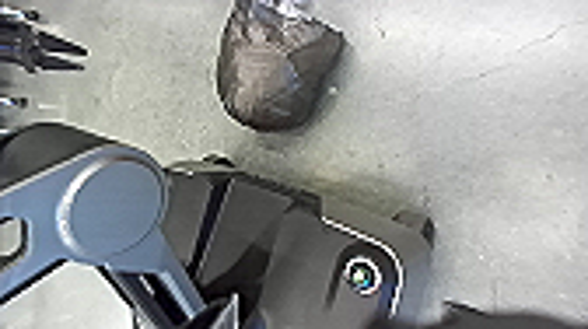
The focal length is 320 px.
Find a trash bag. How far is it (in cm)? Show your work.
Position in the image: (281, 47)
Edge pixels: (221, 41), (320, 87)
Size in pixels = √((320 - 221)² + (87 - 41)²) = 109 px
True size ≈ 25.3 cm
Distance = focal length × true size / size in pixels = 320 × 25.3 / 109 = 74.3 cm
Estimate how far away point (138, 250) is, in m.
0.359
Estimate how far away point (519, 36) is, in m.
0.632
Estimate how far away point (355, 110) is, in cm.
79.6
